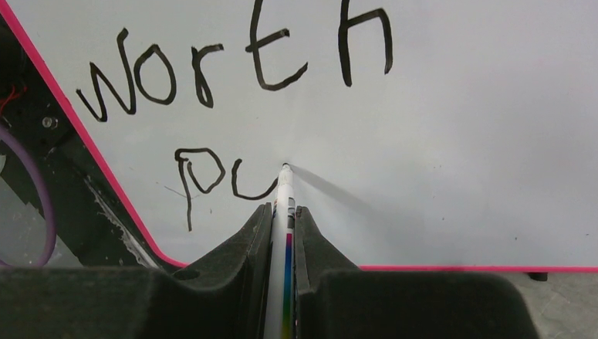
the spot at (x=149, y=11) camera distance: 5.8 in
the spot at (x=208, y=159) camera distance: 7.9 in
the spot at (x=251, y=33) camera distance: 5.9 in
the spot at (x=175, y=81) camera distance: 6.6 in
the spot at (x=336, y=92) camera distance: 6.5 in
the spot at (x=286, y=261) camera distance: 4.5 in
